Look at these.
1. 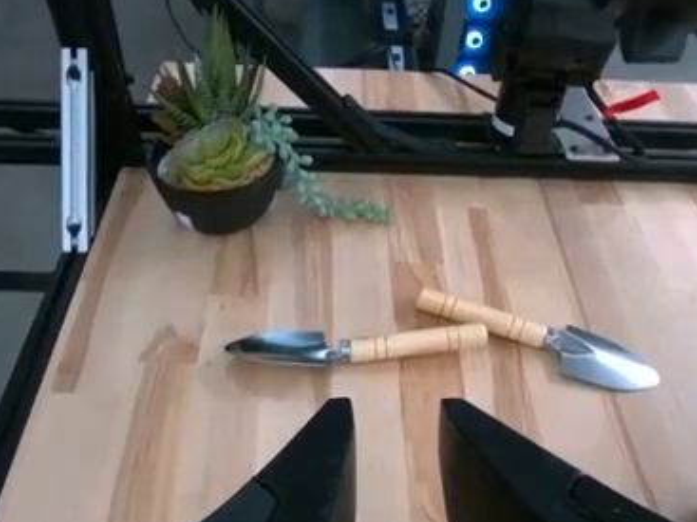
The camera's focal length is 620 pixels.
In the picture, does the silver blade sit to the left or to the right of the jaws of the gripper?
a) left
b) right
b) right
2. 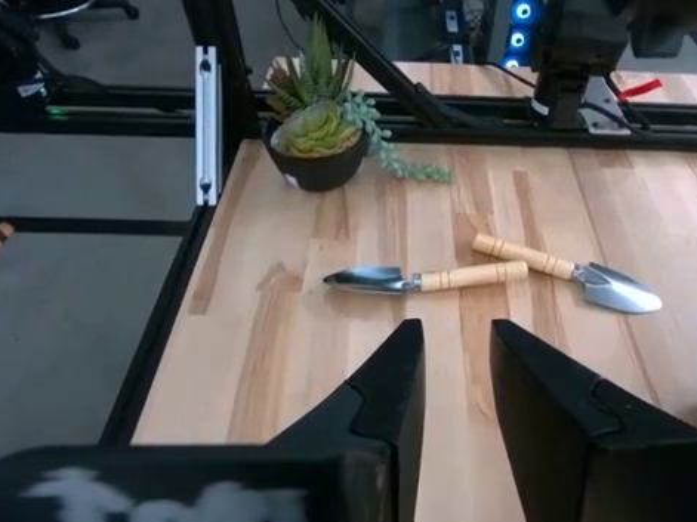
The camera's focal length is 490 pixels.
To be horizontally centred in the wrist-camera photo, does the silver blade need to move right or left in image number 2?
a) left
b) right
a) left
